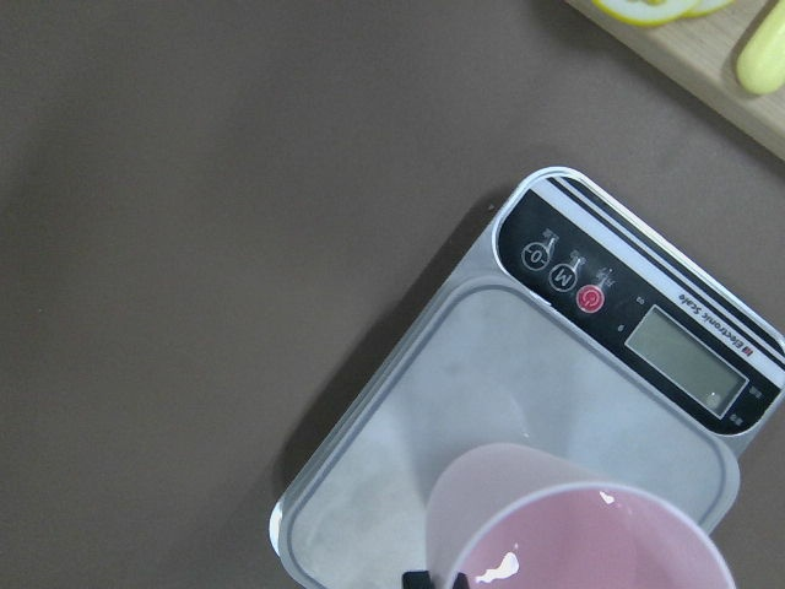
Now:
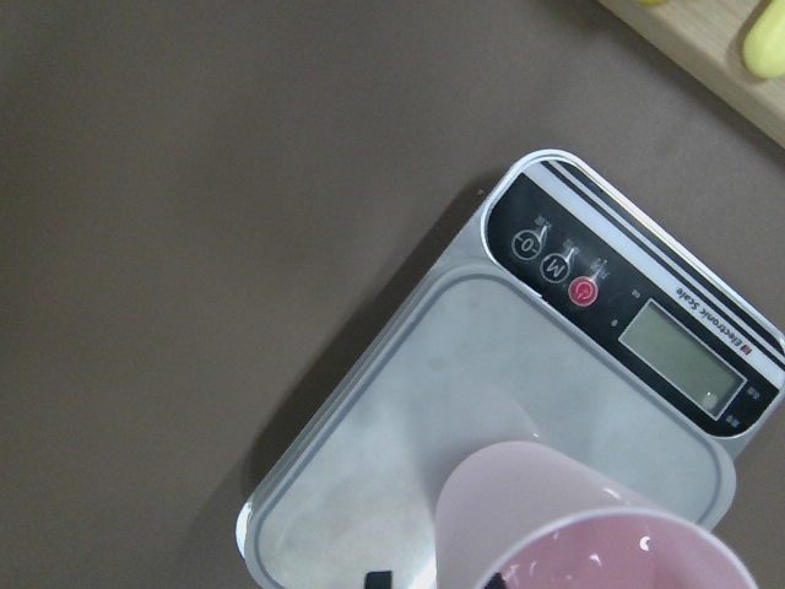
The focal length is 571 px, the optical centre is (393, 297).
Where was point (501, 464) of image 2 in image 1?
[515, 462]
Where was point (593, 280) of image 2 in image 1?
[599, 288]
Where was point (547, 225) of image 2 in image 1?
[555, 237]
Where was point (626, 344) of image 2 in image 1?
[632, 347]
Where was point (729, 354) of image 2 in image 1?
[731, 355]
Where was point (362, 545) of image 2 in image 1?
[387, 539]
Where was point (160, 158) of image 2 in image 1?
[193, 183]
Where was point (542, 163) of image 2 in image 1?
[548, 180]
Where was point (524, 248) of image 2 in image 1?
[533, 259]
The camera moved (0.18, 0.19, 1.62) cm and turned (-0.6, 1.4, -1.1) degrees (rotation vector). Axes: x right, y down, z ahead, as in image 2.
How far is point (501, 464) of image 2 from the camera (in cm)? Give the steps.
In image 1: (515, 462)
Lens distortion: small
With the camera's turn undone = (515, 462) rotated by (0.6, -1.4, 1.1) degrees = (497, 457)
Disparity in y = 457 − 464 = -7 px, too small to triangulate
Depth ≈ 20.0 cm
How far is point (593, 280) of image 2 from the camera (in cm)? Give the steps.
In image 1: (599, 288)
Lens distortion: small
With the camera's turn undone = (599, 288) rotated by (0.6, -1.4, 1.1) degrees = (584, 286)
Disparity in x = 584 − 593 = -9 px, too small to triangulate
Depth ≈ 22.4 cm
